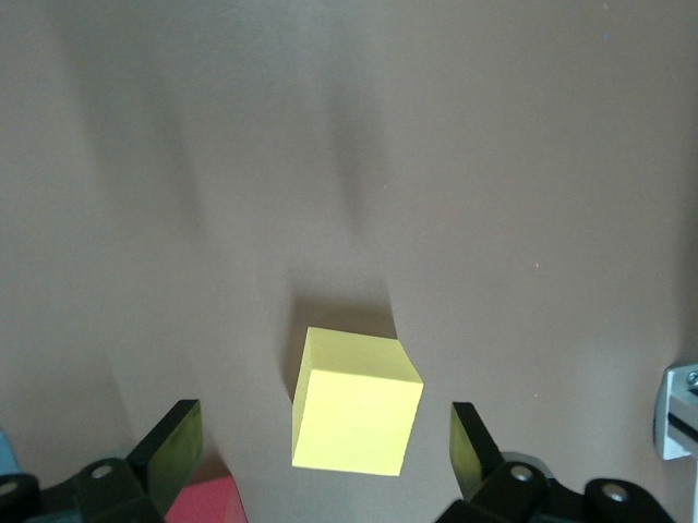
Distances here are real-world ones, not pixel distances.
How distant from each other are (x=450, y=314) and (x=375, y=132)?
0.129 m

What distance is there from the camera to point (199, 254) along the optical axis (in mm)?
256

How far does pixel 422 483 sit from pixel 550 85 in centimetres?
29.0

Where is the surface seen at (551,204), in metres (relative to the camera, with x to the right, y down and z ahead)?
(0.131, -0.041, 0.277)

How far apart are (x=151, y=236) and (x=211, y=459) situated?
0.518 feet

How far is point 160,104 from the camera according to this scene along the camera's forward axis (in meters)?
0.235

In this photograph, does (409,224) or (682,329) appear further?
(682,329)

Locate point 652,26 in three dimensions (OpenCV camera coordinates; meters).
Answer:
(0.185, -0.148, 0.259)

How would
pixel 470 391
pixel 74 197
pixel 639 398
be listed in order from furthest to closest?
pixel 639 398
pixel 470 391
pixel 74 197

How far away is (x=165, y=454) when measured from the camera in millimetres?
123

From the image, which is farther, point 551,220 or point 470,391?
point 470,391

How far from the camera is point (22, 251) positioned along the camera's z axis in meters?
0.244

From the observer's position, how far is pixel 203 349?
10.67 inches

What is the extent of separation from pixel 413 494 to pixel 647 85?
325mm

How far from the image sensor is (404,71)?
24.7 centimetres

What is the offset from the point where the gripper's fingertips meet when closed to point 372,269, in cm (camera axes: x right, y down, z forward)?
(2.3, -6.0, 10.8)

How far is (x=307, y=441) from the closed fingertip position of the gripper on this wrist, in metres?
0.073

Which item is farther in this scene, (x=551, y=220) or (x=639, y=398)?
(x=639, y=398)

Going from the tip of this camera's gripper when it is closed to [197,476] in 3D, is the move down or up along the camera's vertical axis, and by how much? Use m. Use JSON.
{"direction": "down", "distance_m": 0.085}

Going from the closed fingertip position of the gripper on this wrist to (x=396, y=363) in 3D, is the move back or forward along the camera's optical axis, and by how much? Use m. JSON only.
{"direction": "forward", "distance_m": 0.084}

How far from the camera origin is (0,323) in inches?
9.90

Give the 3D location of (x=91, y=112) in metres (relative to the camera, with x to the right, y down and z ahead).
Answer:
(-0.144, -0.085, 0.231)

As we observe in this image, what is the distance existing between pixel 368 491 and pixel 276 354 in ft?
0.430

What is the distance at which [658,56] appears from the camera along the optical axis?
0.263 meters

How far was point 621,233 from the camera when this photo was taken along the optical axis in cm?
28.9

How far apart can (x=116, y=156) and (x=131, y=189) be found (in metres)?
0.019

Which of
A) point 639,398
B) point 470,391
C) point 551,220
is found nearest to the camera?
point 551,220
